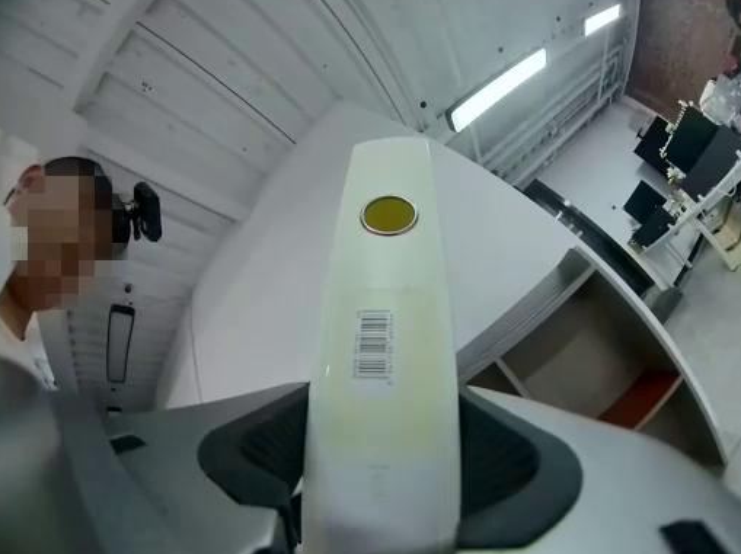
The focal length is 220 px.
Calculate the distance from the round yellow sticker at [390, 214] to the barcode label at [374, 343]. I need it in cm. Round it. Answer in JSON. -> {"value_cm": 6}
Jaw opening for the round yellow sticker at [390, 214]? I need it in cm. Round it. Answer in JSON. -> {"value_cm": 3}
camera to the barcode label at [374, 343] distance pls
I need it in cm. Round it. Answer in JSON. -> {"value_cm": 9}
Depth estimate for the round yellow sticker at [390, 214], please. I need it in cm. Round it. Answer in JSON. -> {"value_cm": 11}
